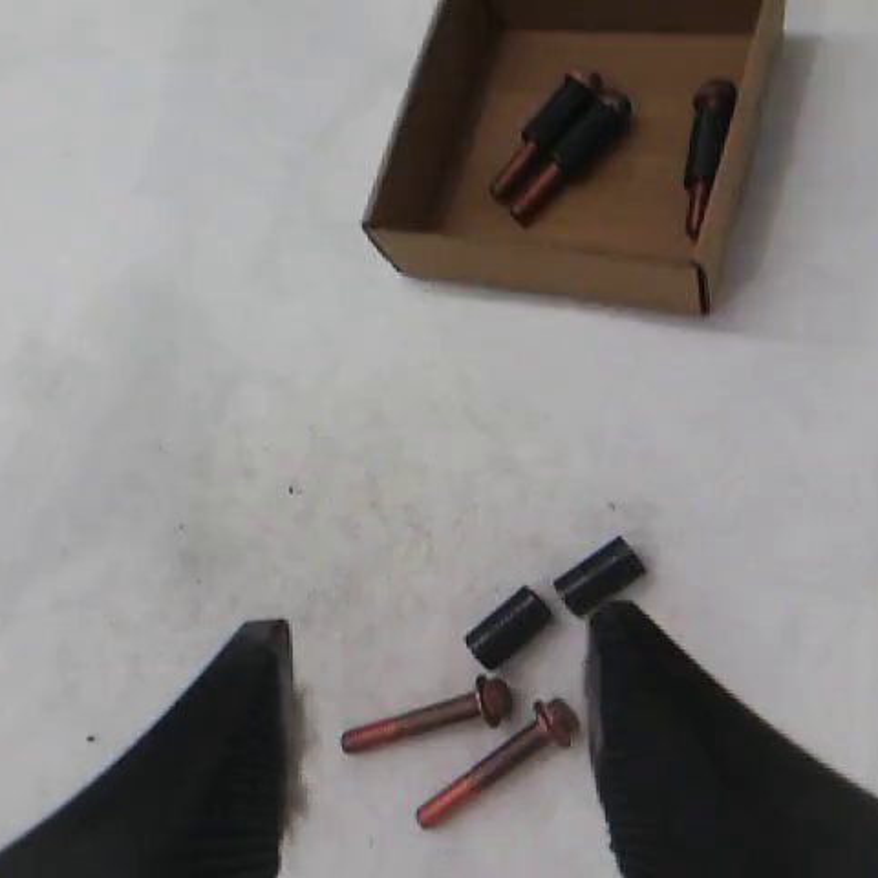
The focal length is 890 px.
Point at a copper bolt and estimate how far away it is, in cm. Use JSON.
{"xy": [555, 723], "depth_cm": 33.7}
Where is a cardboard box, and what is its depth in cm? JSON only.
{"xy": [655, 46], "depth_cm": 42.3}
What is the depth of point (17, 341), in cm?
48.8
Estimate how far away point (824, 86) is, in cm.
38.4
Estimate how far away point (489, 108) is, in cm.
43.6
